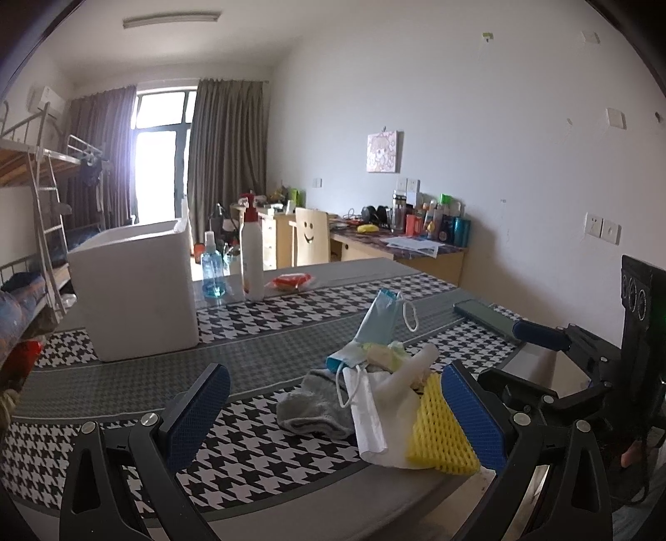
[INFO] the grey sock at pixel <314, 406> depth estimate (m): 0.226
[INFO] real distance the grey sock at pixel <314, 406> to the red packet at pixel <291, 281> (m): 0.320
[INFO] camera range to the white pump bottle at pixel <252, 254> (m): 0.435
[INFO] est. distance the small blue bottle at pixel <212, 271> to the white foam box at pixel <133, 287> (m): 0.215
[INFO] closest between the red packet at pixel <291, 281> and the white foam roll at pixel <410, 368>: white foam roll
